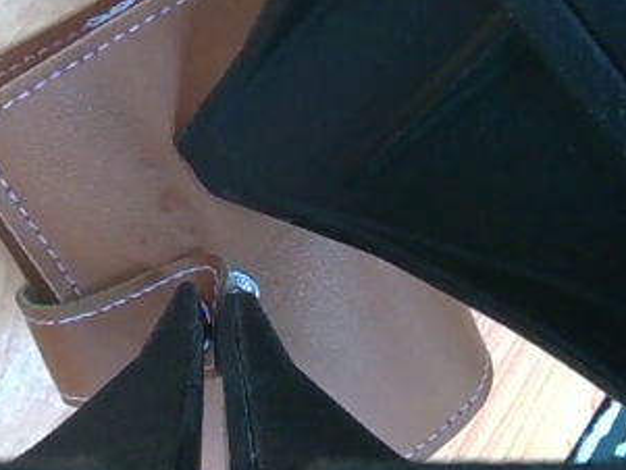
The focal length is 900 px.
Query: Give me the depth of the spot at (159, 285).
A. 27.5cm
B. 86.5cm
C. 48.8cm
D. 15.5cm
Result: D
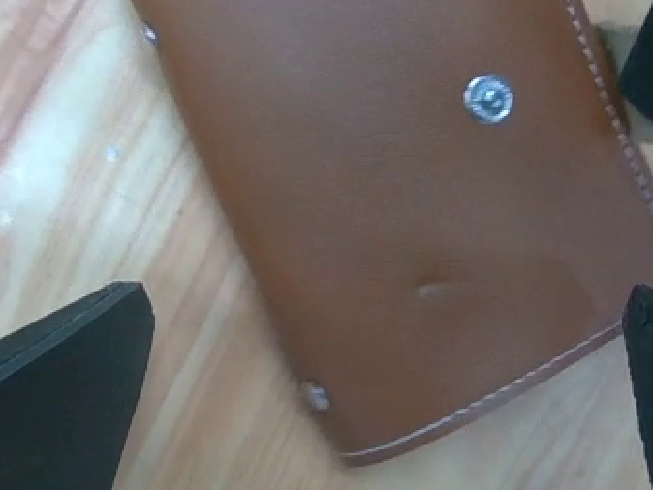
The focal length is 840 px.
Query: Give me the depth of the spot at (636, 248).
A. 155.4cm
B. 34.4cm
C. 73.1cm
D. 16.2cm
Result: D
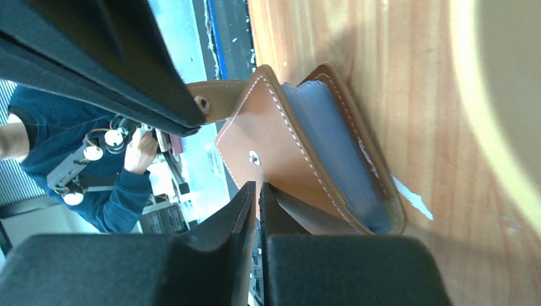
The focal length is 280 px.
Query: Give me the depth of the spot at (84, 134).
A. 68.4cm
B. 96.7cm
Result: B
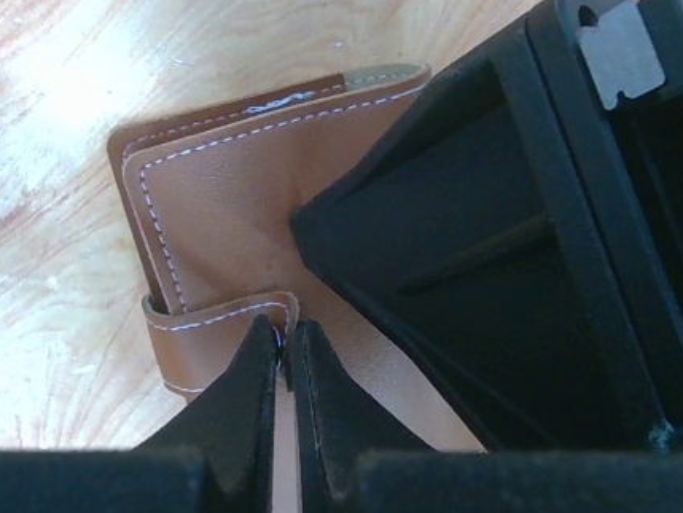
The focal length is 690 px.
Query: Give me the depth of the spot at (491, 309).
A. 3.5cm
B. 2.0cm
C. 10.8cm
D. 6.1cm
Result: C
